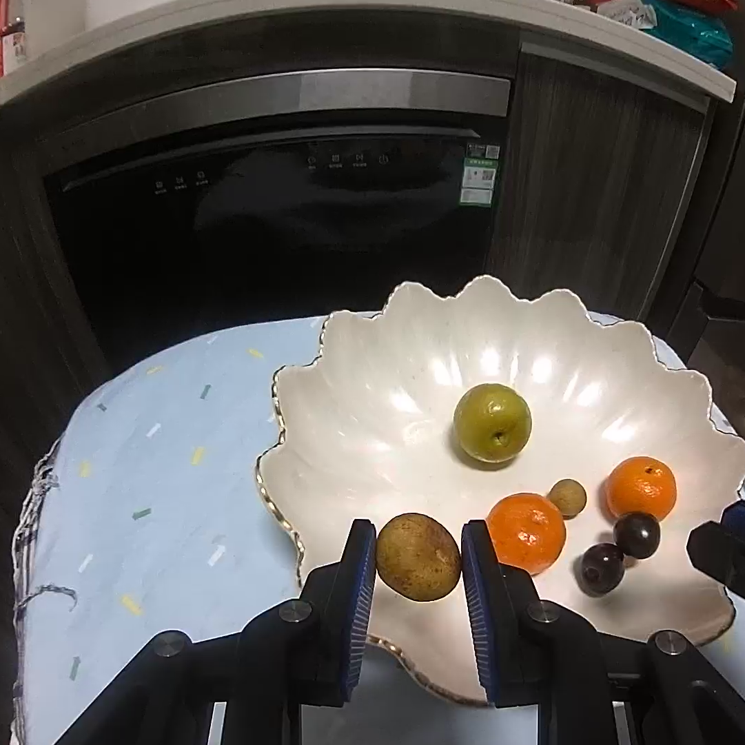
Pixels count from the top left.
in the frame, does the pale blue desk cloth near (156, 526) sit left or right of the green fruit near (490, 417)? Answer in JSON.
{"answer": "left"}
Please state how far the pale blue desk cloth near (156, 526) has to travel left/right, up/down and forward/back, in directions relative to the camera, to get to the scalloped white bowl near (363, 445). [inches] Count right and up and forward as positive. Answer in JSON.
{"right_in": 5.1, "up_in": 2.0, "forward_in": 1.5}
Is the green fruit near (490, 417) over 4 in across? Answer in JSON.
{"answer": false}
